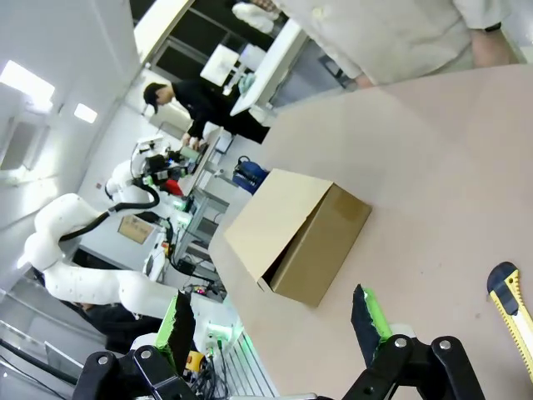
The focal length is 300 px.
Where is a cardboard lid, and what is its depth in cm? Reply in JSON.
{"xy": [287, 196], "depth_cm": 51.9}
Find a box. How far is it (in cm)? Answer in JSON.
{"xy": [293, 235], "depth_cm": 42.9}
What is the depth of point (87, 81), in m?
3.208
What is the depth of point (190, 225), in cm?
235.3
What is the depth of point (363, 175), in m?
0.516
